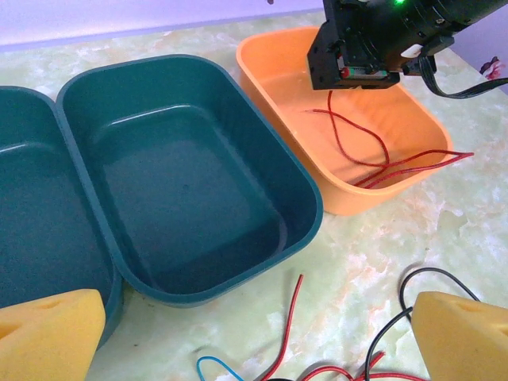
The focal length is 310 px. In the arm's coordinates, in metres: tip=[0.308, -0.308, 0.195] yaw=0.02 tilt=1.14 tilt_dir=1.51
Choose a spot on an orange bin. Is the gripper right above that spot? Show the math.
Orange bin: pixel (278, 88)
Spot straight below the gripper: (220, 361)
Error right in the image ≈ 0.051 m
Error up in the image ≈ 0.323 m
Image right, in the arm's axes = (cos(yaw), sin(yaw)) = (cos(0.02), sin(0.02)) = (1.000, 0.020)
Image up, in the arm's axes = (-sin(yaw), cos(yaw)) = (-0.020, 1.000)
Move = error right × image right + error up × image up = 0.051 × (1.000, 0.020) + 0.323 × (-0.020, 1.000) = (0.045, 0.324) m
Goal = tip + move = (0.308, -0.308) + (0.045, 0.324) = (0.353, 0.016) m
Distance to move = √(0.045² + 0.324²) = 0.327 m
Lined up (within 0.02 m)? 0.327 ≥ 0.02, so no
